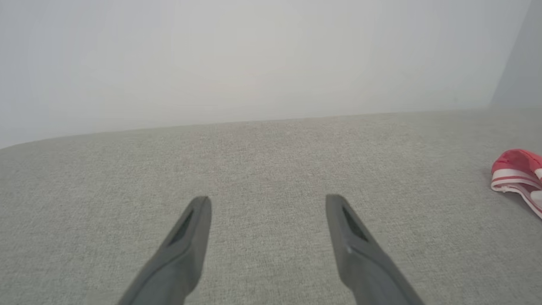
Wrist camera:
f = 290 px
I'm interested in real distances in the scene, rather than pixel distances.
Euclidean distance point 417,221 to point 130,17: 50.6cm
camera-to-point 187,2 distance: 47.4cm
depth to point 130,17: 47.0cm
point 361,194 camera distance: 26.4cm
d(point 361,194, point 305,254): 8.6cm
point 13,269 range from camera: 21.3cm
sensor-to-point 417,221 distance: 23.4cm
